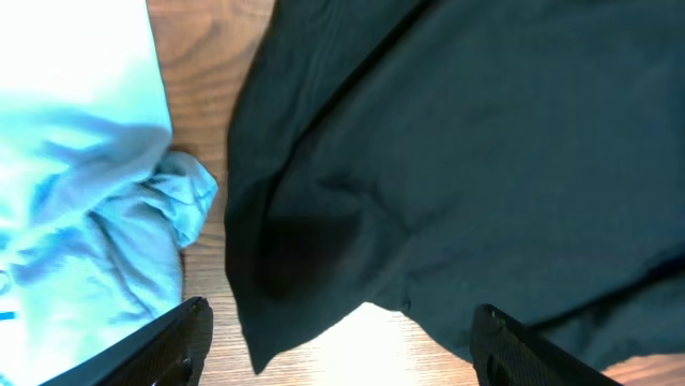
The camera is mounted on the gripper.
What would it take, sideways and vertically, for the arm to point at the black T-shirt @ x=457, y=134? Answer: 7.8 cm right, then 0.4 cm up
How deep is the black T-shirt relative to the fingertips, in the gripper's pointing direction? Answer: 16.0 cm
